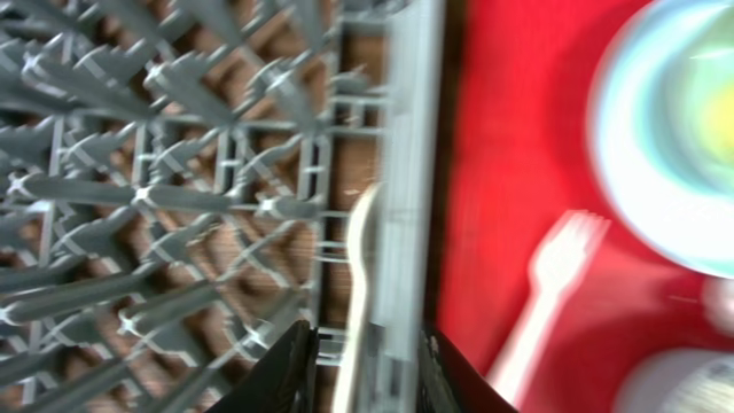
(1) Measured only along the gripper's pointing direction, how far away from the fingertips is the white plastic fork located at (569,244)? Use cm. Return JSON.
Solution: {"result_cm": 13.2}
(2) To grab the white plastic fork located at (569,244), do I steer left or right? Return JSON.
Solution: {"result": "right"}
